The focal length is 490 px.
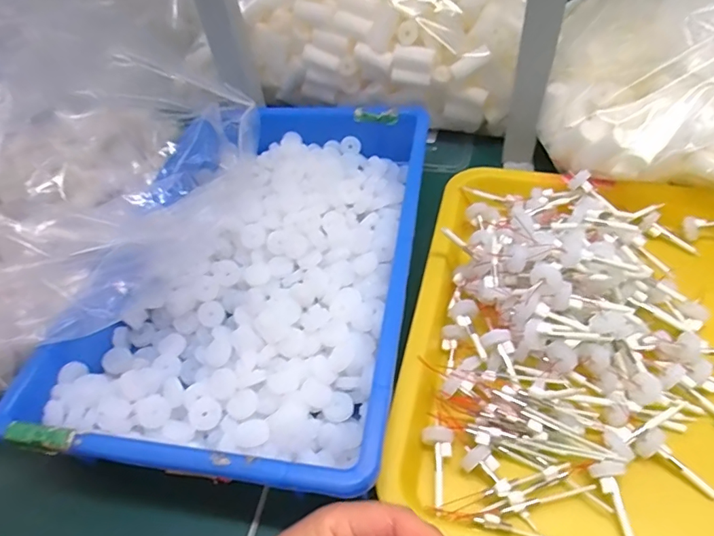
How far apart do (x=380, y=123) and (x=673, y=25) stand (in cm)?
26.0

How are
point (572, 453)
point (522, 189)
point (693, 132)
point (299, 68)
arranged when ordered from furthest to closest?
point (299, 68)
point (522, 189)
point (693, 132)
point (572, 453)

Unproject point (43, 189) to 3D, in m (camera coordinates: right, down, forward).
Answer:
(-0.239, -0.060, 0.374)

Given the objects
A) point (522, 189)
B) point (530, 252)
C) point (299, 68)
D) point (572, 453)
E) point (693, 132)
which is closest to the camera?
point (572, 453)

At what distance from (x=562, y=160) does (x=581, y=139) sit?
3.2cm

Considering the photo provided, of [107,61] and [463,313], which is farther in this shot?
[107,61]

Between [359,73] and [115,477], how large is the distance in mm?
424

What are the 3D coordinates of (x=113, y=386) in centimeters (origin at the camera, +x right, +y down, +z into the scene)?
(-17.3, 8.4, 34.8)

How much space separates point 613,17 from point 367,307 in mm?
322

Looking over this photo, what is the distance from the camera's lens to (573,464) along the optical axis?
11.87 inches

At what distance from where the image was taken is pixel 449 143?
21.59 inches

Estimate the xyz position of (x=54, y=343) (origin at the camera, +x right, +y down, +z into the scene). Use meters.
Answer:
(-0.214, 0.054, 0.346)

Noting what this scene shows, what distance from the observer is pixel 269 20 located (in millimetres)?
510

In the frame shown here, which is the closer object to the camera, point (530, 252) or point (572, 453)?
point (572, 453)

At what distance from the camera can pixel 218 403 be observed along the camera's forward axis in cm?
33.3

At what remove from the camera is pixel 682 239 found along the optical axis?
0.421 meters

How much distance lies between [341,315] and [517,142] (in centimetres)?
27.3

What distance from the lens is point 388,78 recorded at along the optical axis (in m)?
0.501

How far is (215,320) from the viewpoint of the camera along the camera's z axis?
39.4 centimetres

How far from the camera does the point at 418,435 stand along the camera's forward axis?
0.324 meters

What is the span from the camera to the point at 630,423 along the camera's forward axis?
0.316m

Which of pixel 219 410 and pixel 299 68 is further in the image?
pixel 299 68

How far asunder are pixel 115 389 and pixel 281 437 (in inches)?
5.07
